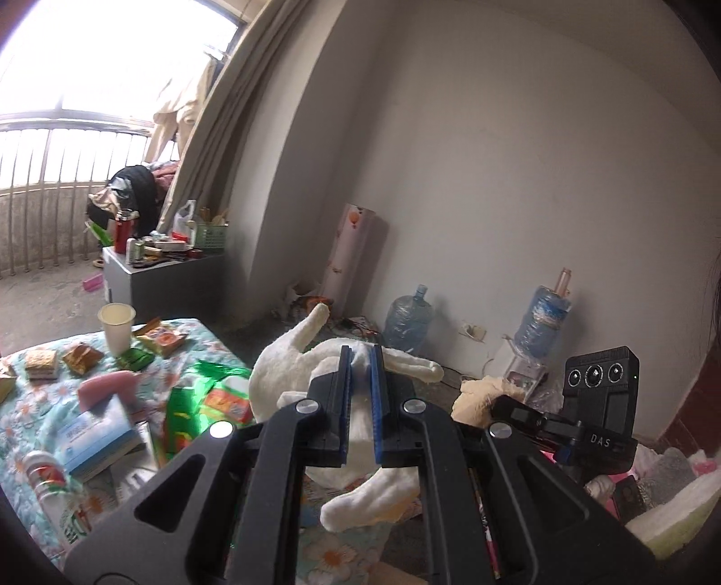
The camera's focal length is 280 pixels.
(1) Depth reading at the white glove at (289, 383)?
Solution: Around 0.14 meters.
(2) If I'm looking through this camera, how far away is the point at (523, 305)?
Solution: Around 1.53 meters.
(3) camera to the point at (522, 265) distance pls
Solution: Around 1.49 meters.
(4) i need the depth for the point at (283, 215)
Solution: Around 1.47 meters.
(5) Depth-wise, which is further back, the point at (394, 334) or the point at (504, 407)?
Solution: The point at (394, 334).
